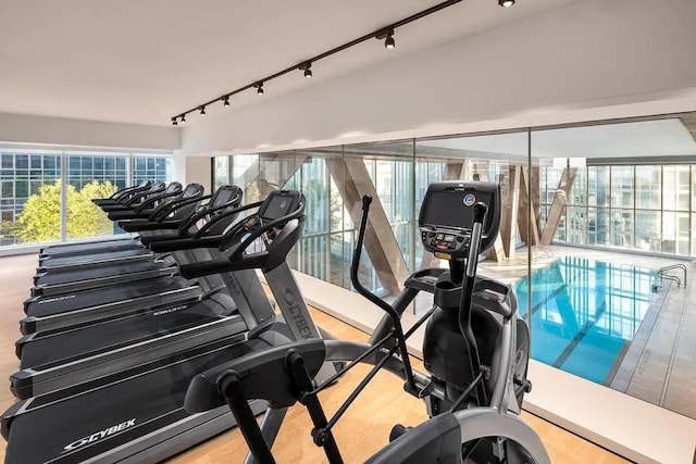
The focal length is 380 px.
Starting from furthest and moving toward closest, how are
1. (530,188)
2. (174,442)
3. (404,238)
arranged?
(404,238)
(530,188)
(174,442)

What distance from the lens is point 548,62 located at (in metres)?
2.30

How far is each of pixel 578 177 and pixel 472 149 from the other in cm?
99

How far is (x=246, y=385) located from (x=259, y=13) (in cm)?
233

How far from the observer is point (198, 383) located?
1.07m

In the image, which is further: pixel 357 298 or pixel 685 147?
pixel 357 298

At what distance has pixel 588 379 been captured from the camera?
2.68 m

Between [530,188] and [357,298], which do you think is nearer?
[530,188]

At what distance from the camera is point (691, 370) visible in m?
2.80

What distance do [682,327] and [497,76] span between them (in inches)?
95.0

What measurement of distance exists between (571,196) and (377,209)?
10.1 ft

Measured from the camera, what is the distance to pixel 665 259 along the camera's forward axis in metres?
2.95

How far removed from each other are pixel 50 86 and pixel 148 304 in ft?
9.16

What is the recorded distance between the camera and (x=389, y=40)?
261cm

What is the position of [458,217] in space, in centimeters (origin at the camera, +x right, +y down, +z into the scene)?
(45, -6, 157)

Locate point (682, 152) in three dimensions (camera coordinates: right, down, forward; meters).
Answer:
(2.25, -0.53, 2.57)

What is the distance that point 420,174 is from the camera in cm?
418

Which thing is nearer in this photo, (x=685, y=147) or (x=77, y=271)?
(x=685, y=147)

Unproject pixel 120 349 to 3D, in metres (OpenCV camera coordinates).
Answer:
(-1.78, 0.92, 2.98)

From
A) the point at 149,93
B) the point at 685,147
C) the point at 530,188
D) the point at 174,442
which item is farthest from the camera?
the point at 149,93

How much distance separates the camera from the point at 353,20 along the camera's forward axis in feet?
8.43

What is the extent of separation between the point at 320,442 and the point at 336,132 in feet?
10.5

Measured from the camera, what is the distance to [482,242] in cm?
153
